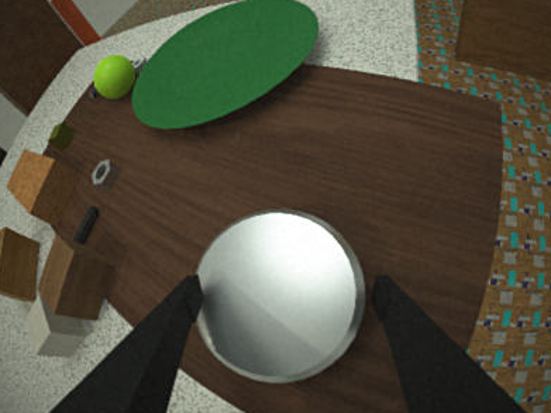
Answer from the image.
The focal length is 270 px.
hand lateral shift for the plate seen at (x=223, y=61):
left by 6.7 cm
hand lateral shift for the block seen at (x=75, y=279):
left by 15.3 cm
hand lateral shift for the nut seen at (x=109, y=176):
left by 16.7 cm
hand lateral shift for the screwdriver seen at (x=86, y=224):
left by 18.4 cm
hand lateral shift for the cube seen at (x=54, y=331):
left by 17.9 cm
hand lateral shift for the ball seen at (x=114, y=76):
left by 20.2 cm
